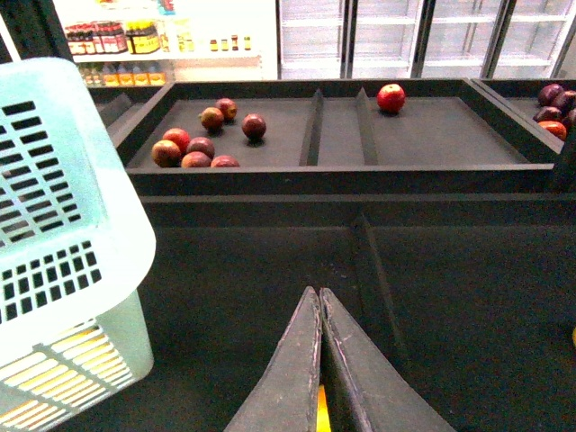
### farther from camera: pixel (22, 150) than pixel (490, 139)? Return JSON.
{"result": false}

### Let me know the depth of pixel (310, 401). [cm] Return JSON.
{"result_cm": 6.1}

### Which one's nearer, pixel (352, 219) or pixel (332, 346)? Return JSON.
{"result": "pixel (332, 346)"}

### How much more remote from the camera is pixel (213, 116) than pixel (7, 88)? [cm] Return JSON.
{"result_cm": 69.5}

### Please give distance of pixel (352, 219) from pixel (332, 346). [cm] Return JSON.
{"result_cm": 67.8}

